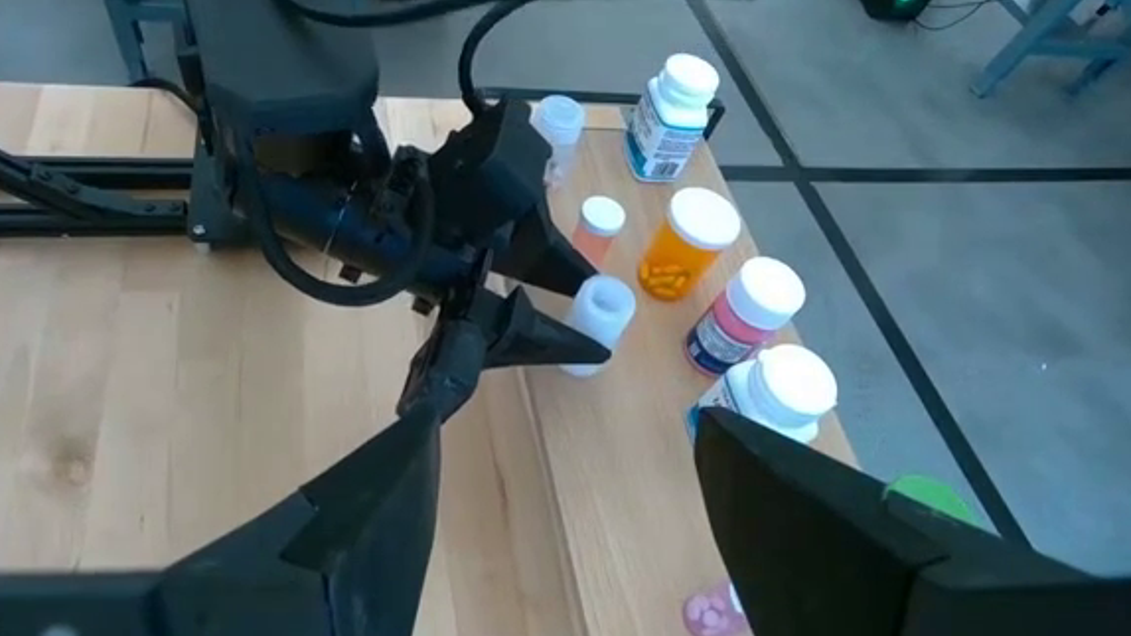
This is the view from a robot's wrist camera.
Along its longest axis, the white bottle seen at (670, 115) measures 9.0 centimetres.
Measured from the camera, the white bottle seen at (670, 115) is 44.1 centimetres away.
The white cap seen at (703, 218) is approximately 4.4 centimetres in width.
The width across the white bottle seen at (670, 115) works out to 4.9 centimetres.
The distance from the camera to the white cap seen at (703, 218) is 38.2 centimetres.
